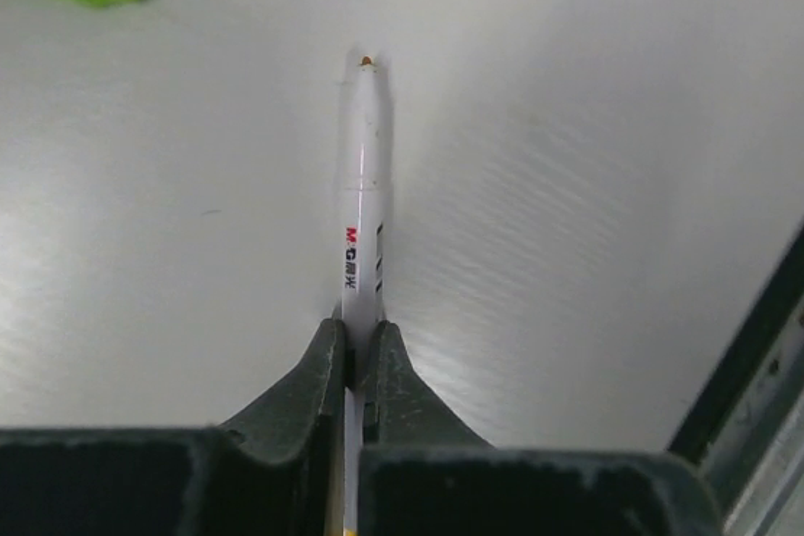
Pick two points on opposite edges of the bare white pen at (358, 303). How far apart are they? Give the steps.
Actual size ≈ 1.1 cm
Opposite edges: (341, 303), (382, 304)
Apparent size = √((382 - 341)² + (304 - 303)²) = 41 px
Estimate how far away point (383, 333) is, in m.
0.133
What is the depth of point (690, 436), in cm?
18.0
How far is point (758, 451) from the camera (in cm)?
18.7
